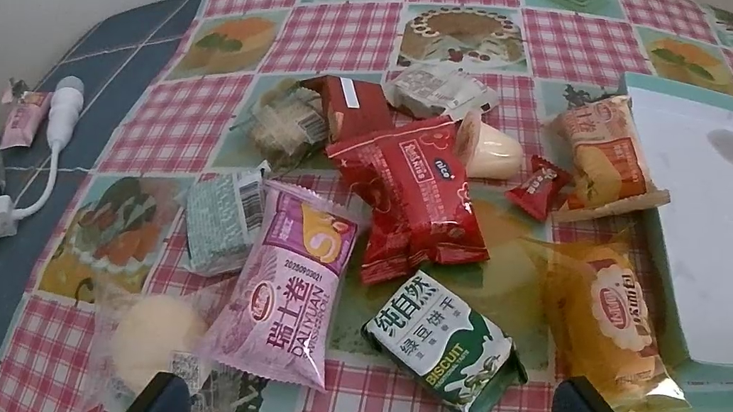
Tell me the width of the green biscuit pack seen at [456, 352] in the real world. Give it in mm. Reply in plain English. The green biscuit pack seen at [456, 352] has a width of 41mm.
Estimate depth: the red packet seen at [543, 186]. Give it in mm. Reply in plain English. The red packet seen at [543, 186] lies at roughly 249mm from the camera.
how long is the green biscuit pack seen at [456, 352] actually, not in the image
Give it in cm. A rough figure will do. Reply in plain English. At full length, the green biscuit pack seen at [456, 352] measures close to 7cm.
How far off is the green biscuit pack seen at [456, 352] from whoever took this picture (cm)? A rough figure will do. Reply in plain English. The distance between the lens and the green biscuit pack seen at [456, 352] is 19cm.
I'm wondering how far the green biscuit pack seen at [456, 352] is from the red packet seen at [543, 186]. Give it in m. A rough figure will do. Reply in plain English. The distance from the red packet seen at [543, 186] to the green biscuit pack seen at [456, 352] is 0.12m.
